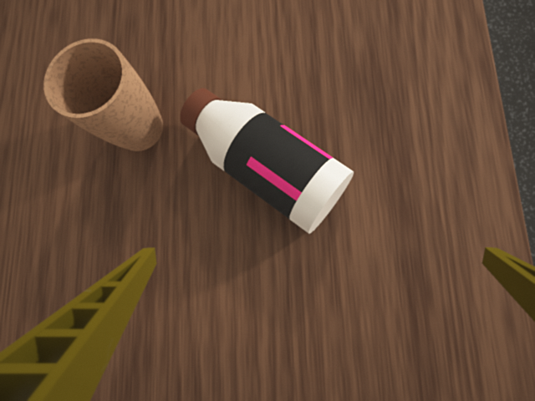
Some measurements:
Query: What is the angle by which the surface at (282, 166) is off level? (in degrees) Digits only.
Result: 9
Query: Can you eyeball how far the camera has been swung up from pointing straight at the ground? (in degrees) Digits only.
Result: 15
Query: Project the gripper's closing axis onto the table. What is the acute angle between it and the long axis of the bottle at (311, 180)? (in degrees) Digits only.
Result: 38
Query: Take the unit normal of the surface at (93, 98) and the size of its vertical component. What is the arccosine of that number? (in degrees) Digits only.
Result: 84
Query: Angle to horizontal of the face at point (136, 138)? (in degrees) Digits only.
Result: 83
